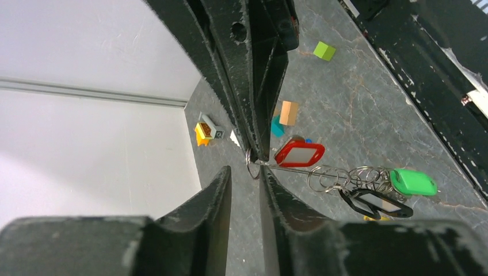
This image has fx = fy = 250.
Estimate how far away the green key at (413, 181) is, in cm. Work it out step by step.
Real size ≈ 1.9 cm
Opposite edges: (413, 194), (414, 171)
Apparent size = √((414 − 413)² + (194 − 171)²) = 23 px
Distance = focal length × real size ÷ apparent size = 250 × 1.9 ÷ 23 = 20.7 cm
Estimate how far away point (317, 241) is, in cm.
4.1
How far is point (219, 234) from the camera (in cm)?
9.2
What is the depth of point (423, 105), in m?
0.35
